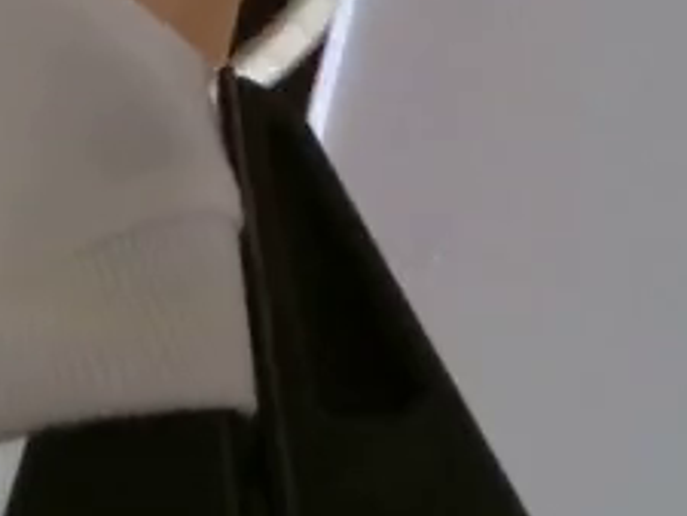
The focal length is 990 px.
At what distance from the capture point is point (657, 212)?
580 mm

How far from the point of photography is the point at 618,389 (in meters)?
0.58

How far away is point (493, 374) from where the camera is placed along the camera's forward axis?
62.5 centimetres

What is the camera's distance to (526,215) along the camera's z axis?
62.4 cm

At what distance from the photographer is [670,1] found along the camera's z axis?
1.924 ft

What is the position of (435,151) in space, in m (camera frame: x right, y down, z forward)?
(0.056, -0.070, 0.665)

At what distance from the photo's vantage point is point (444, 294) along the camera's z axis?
64.9 cm

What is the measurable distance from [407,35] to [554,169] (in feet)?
0.47

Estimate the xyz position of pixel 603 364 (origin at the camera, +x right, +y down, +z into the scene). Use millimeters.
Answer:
(135, 56, 588)

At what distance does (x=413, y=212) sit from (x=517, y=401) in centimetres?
13.5

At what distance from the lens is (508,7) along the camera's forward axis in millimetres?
647

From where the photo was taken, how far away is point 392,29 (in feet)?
2.29

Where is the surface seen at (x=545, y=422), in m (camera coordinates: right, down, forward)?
(0.107, 0.090, 0.603)

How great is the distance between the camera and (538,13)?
63.3 cm
